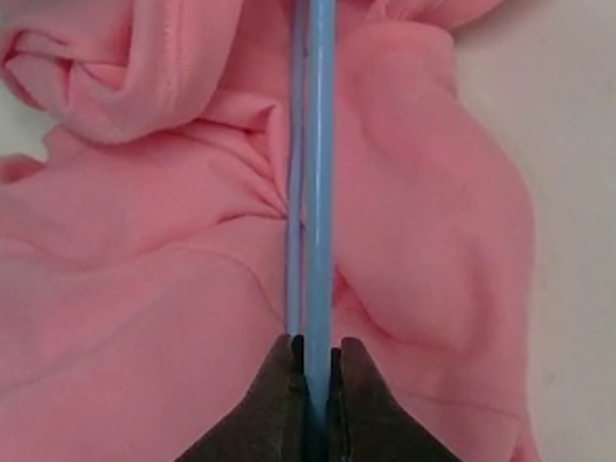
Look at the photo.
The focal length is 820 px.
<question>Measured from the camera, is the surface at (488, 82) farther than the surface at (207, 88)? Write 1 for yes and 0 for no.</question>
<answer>1</answer>
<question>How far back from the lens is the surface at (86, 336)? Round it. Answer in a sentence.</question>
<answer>The surface at (86, 336) sits 0.21 meters from the camera.</answer>
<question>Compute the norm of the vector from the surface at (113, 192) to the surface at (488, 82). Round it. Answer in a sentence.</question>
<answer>The real-world distance between the surface at (113, 192) and the surface at (488, 82) is approximately 0.12 meters.</answer>
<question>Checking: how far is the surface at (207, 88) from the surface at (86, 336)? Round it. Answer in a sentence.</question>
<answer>The surface at (207, 88) and the surface at (86, 336) are 0.07 meters apart.</answer>
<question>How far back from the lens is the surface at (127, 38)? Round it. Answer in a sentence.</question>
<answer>The surface at (127, 38) sits 0.22 meters from the camera.</answer>
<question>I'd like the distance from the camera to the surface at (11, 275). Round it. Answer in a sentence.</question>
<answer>The surface at (11, 275) is at a depth of 0.23 meters.</answer>
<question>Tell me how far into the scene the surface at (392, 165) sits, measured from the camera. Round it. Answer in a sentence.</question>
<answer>Measured from the camera, the surface at (392, 165) is 0.22 meters away.</answer>
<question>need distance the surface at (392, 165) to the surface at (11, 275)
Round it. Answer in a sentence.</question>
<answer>The 3D distance between the surface at (392, 165) and the surface at (11, 275) comes to 0.11 meters.</answer>
